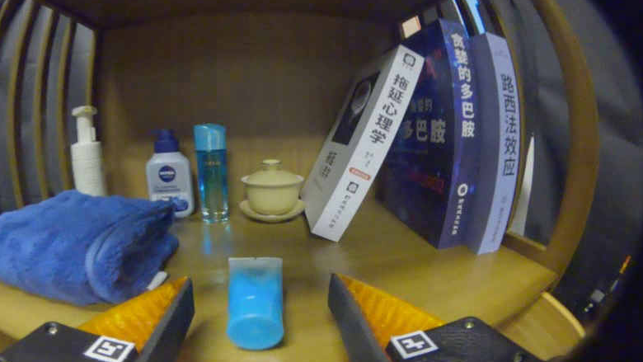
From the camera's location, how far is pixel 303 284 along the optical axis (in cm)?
20.2

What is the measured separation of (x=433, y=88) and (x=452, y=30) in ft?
0.263

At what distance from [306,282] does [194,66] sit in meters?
0.378

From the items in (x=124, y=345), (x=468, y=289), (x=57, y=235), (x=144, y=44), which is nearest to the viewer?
(x=124, y=345)

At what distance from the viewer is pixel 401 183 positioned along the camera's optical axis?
1.182 ft

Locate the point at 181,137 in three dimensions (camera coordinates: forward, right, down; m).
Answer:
(0.365, -0.209, -0.078)

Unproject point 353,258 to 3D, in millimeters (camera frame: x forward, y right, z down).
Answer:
(252, 33, 85)

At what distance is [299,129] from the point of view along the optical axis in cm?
41.7

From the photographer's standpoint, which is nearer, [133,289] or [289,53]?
[133,289]

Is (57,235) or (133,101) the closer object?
(57,235)

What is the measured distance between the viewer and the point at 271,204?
321 mm

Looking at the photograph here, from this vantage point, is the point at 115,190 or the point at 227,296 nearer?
the point at 227,296

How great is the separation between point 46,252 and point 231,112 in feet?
1.103

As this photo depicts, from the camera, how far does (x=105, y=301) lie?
11.7 centimetres

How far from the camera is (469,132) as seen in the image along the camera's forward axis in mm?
234

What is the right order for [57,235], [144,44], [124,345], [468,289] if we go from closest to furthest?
[124,345] → [57,235] → [468,289] → [144,44]

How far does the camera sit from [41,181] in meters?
0.183

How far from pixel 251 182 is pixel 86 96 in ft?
0.995

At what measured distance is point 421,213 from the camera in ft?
0.995

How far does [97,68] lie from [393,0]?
494 millimetres

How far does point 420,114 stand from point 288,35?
262 millimetres

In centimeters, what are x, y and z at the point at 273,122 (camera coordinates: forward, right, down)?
(40.4, -7.2, -10.4)

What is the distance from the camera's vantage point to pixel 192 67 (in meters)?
0.349
